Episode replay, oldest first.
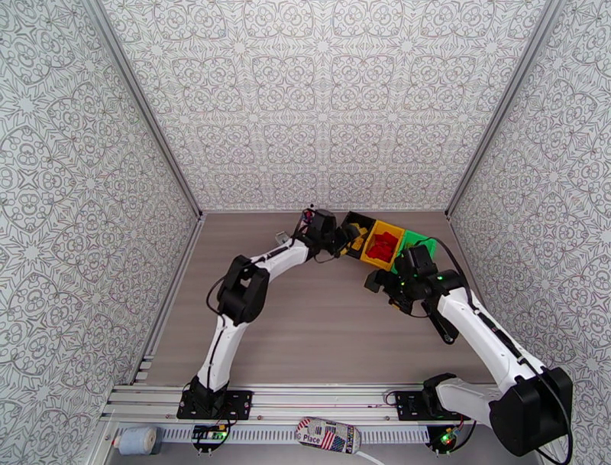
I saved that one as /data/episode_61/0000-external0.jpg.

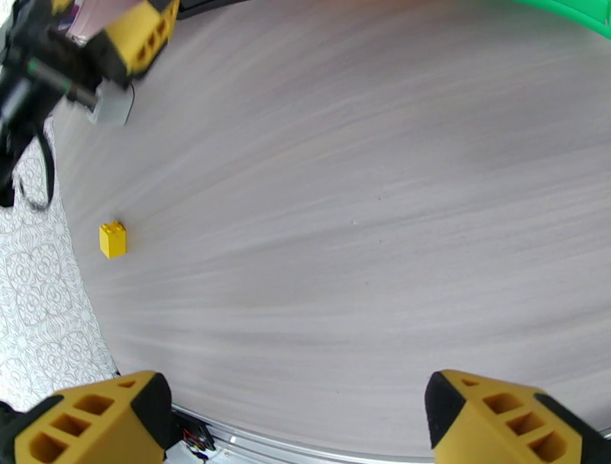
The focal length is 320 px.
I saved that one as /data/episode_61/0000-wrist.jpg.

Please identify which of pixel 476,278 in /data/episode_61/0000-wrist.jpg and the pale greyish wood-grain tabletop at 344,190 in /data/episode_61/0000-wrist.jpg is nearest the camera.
pixel 476,278 in /data/episode_61/0000-wrist.jpg
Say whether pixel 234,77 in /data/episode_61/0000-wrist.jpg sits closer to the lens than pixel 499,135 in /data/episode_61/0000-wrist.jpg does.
Nope
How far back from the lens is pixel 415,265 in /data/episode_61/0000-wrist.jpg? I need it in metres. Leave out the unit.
0.207
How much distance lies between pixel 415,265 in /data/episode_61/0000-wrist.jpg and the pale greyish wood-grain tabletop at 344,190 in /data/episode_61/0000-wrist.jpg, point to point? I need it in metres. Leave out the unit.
0.071
